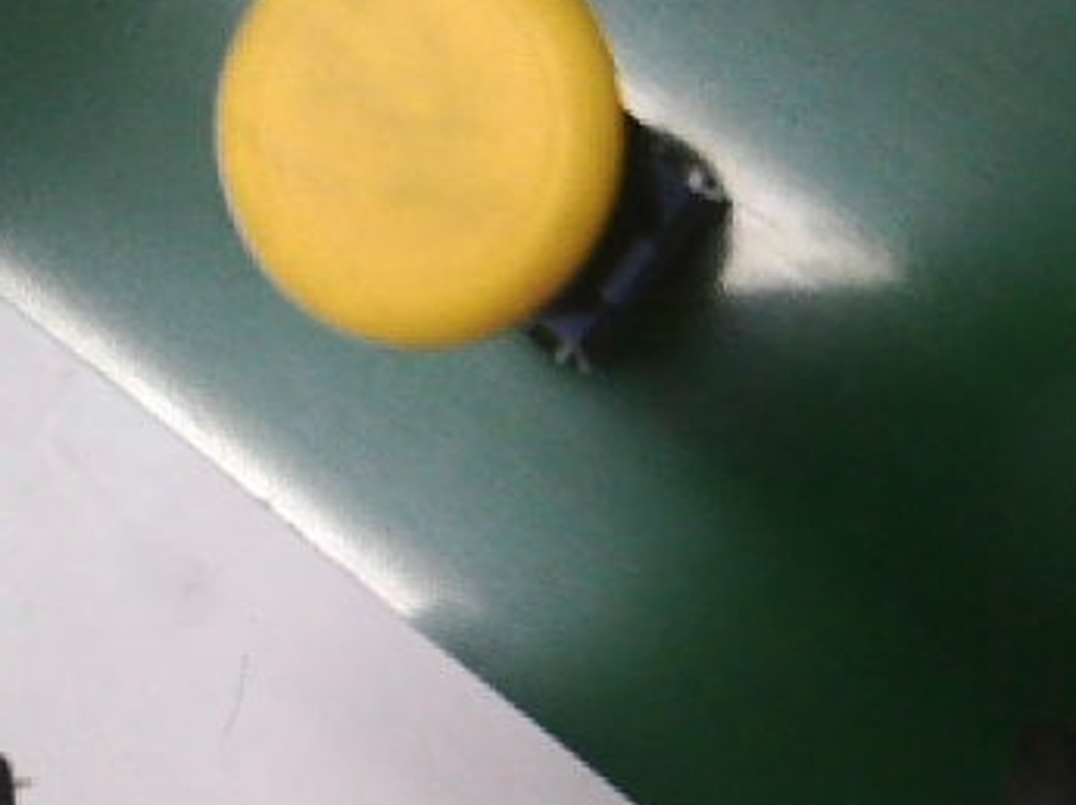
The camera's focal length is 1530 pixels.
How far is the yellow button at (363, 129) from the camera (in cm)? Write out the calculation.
True span ≈ 3.5 cm
Endpoints: (219, 129), (622, 129)
Apparent span = 622 − 219 = 403 px
Depth = focal length × true span ÷ apparent span = 1530 × 3.5 ÷ 403 = 13.3 cm
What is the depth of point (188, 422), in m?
0.224
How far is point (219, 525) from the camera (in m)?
0.299
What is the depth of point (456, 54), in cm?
12.9
